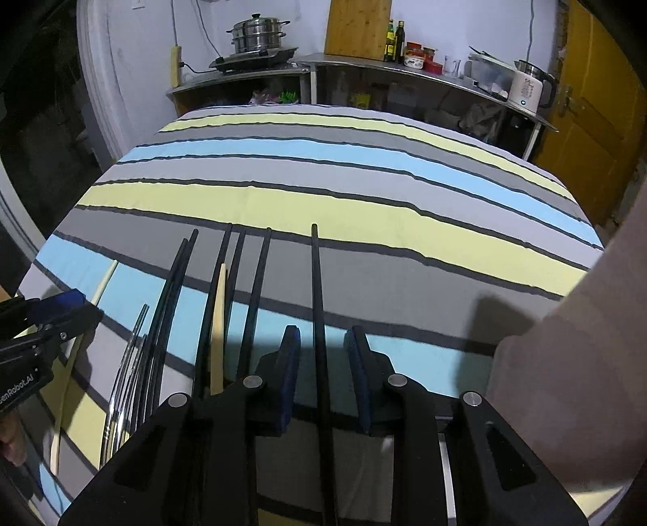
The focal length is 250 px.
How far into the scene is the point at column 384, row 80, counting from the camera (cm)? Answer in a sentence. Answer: The scene depth at the point at column 384, row 80 is 96.5 centimeters.
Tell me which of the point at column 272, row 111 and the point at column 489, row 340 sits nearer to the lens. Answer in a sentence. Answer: When the point at column 272, row 111 and the point at column 489, row 340 are compared by distance to the camera, the closer is the point at column 489, row 340.
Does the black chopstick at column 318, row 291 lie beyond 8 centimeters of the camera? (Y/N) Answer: Y
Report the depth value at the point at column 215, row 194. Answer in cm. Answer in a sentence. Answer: The point at column 215, row 194 lies at roughly 20.0 centimeters from the camera.
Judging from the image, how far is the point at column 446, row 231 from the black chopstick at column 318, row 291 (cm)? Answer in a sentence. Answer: Taking depth into account, the point at column 446, row 231 and the black chopstick at column 318, row 291 are 10.9 centimeters apart.
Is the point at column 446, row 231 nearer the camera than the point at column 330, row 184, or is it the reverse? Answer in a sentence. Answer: Between the point at column 446, row 231 and the point at column 330, row 184, the one that comes first in depth is the point at column 446, row 231.
